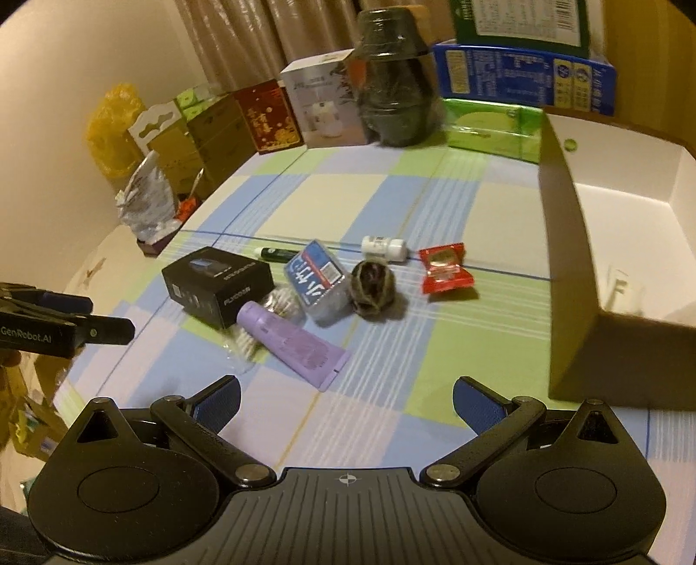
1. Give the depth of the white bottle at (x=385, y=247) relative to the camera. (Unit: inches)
14.0 inches
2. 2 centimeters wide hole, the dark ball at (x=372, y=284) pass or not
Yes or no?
no
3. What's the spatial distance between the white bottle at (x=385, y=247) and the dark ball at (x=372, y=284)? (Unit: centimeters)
7.0 centimeters
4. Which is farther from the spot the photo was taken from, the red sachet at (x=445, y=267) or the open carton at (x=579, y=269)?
the red sachet
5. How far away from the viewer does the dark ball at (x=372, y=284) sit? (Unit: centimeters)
30.5 centimeters
